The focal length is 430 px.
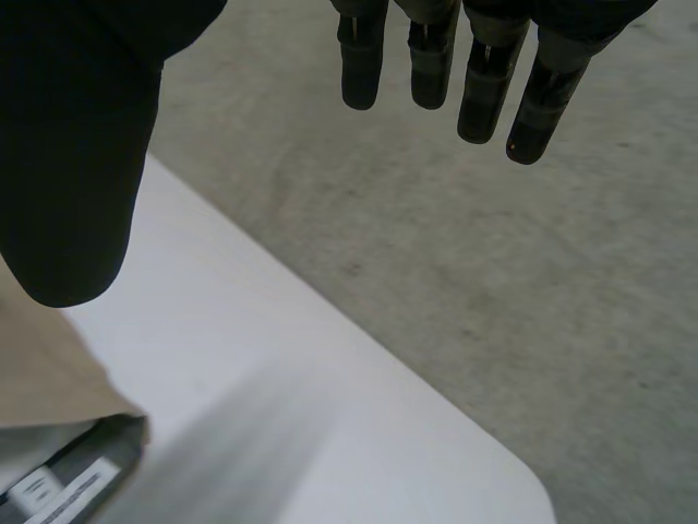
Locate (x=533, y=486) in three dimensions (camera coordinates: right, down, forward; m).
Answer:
(0.279, 0.336, 0.628)

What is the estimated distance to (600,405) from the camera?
626 millimetres

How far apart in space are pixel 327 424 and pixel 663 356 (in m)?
0.479

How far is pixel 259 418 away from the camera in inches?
16.87

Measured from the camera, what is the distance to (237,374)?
44.9 cm

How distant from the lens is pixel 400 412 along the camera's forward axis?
0.581m

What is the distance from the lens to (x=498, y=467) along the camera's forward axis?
24.12 inches

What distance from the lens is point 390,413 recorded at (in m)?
0.568

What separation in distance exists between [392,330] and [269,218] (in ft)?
0.899

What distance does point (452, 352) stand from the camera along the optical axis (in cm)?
67.5

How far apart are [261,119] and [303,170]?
11.1 cm

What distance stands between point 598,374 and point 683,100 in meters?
0.383

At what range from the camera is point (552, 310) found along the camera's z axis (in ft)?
2.051

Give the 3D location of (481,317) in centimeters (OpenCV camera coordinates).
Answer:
(20.8, 8.9, 65.5)

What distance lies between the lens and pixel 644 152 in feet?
1.844

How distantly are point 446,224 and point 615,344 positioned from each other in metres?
0.294

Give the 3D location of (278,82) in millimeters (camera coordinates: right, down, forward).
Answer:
(-106, -280, 682)

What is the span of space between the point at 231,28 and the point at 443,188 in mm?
425
